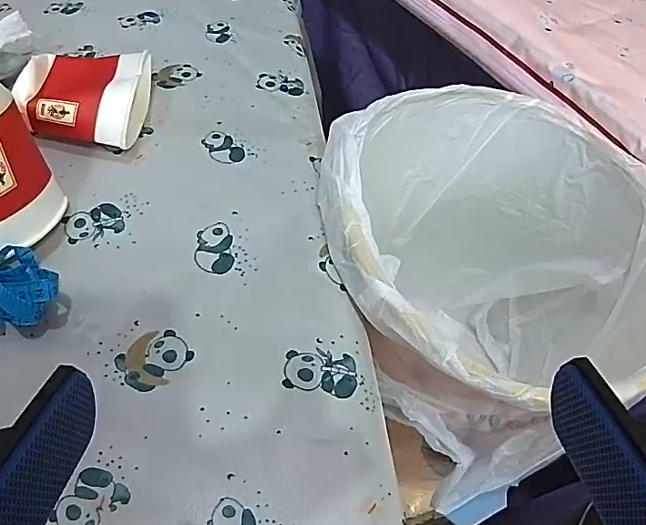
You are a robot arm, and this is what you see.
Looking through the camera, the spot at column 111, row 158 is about 33 centimeters away.
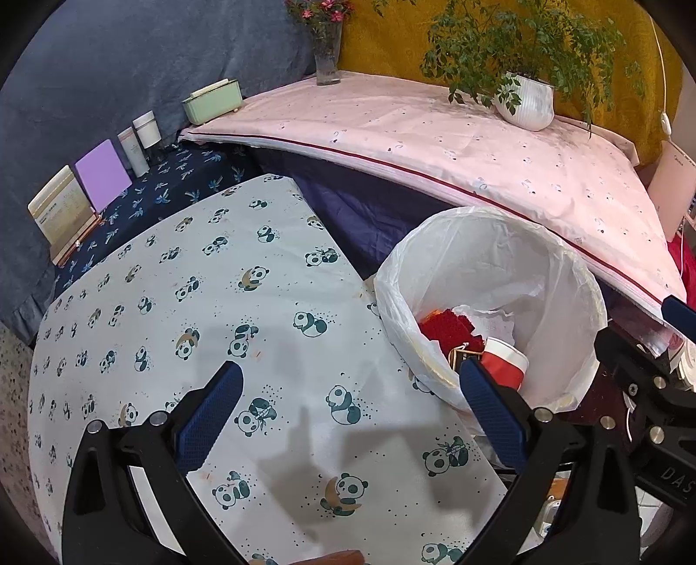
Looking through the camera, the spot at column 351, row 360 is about 21 centimeters away.
